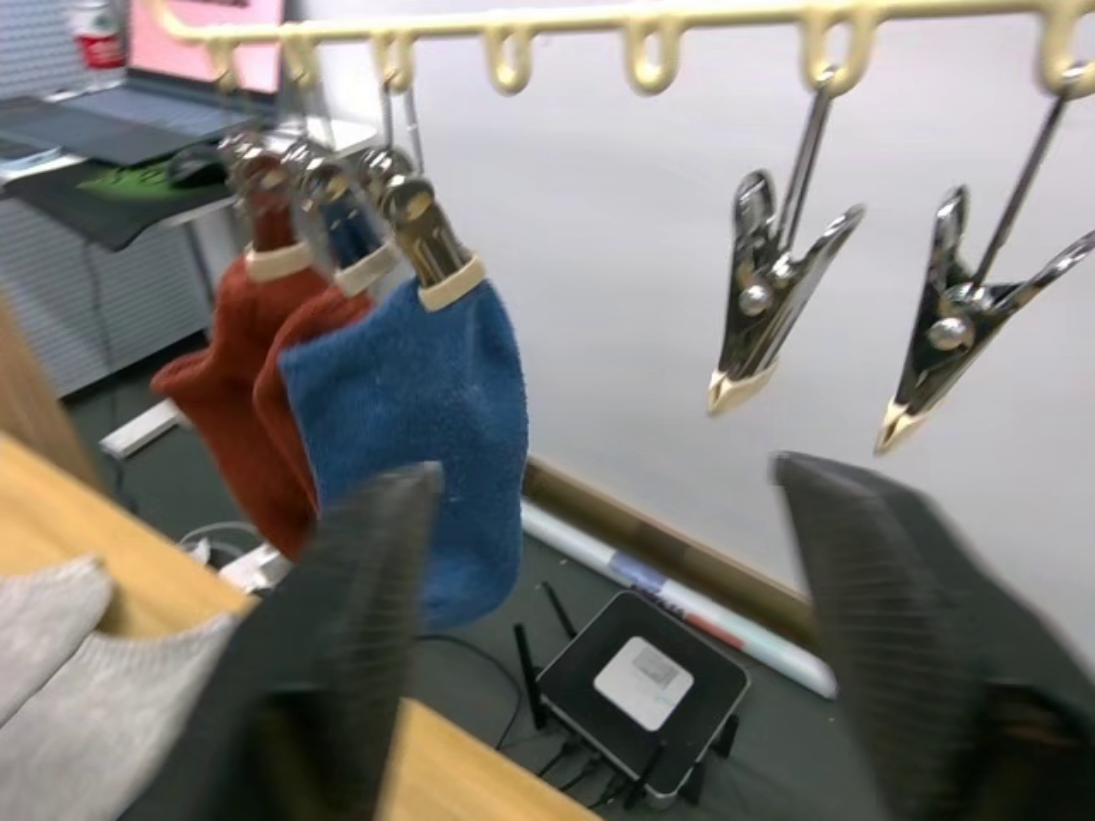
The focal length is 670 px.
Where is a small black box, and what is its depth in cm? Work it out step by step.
Location: (640, 678)
Opposite edges: (581, 632), (710, 745)
Size in the image = √((710 - 581)² + (745 - 632)²) = 171 px
True size ≈ 22.9 cm
Depth = focal length × true size / size in the image = 670 × 22.9 / 171 = 89.7 cm
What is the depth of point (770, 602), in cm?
103.4
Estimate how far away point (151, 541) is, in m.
0.35
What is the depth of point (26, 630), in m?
0.30
